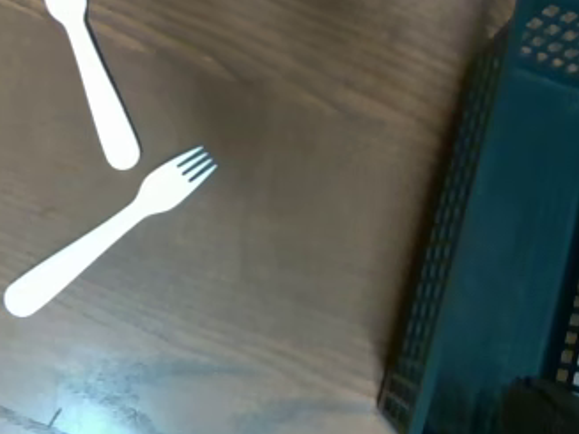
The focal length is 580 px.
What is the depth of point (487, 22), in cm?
41.5
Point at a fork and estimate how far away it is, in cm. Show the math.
Location: (179, 176)
Edges: (6, 307), (210, 154)
Size in pixels = √((210 − 6)² + (307 − 154)²) = 255 px
Actual size ≈ 16.4 cm
Depth = focal length × actual size ÷ size in pixels = 580 × 16.4 ÷ 255 = 37.3 cm
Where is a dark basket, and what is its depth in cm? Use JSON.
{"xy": [553, 266], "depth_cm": 39.7}
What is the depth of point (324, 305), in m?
0.38
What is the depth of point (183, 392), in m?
0.37
